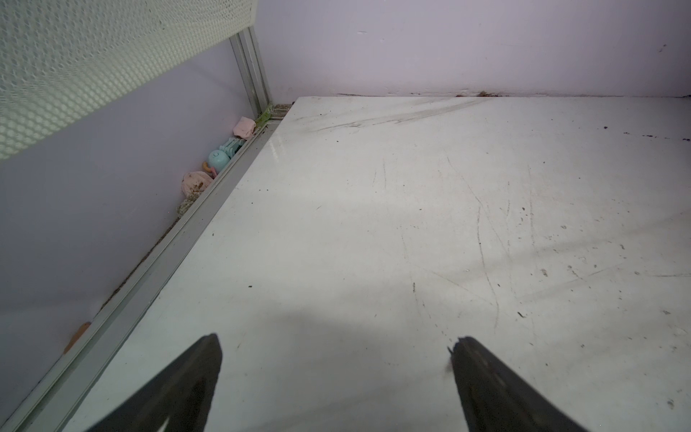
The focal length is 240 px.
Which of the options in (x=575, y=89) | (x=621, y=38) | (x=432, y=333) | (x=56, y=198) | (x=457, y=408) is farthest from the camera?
(x=575, y=89)

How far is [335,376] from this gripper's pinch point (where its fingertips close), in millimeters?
71

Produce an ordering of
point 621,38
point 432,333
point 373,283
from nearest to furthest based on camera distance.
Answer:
point 432,333
point 373,283
point 621,38

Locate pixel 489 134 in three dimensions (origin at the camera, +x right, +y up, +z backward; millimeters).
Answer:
(185, 91, -300)

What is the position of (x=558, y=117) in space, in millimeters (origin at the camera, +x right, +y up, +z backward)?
(278, 113, -307)

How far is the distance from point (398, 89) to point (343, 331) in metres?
0.36

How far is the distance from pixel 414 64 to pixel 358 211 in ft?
0.86

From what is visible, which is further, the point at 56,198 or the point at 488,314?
the point at 56,198

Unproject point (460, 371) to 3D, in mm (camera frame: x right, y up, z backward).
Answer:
(45, -56, -91)

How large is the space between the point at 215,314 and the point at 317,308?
0.259ft

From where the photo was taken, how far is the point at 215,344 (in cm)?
9.3

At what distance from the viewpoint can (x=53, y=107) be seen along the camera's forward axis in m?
0.11

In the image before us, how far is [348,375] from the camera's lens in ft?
0.49

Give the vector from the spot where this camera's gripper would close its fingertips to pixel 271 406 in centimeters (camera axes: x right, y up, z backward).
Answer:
(-4.1, -5.7, -4.8)

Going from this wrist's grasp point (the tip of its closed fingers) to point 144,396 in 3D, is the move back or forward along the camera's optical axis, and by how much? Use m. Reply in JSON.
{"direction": "back", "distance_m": 0.030}

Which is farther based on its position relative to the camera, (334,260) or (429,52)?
(429,52)

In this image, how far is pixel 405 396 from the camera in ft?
0.46

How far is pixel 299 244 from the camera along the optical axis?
21.9 centimetres

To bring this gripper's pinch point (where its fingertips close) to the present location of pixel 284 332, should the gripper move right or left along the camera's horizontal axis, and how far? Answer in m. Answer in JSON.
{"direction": "left", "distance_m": 0.040}

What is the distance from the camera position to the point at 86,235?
23.0 centimetres

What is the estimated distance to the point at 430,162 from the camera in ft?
0.91

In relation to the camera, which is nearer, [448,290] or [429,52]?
[448,290]

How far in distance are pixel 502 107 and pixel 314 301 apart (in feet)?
1.16

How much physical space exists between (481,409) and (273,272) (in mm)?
161

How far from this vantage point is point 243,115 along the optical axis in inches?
17.18

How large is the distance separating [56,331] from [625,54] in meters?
0.67

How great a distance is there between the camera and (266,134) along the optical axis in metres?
0.38
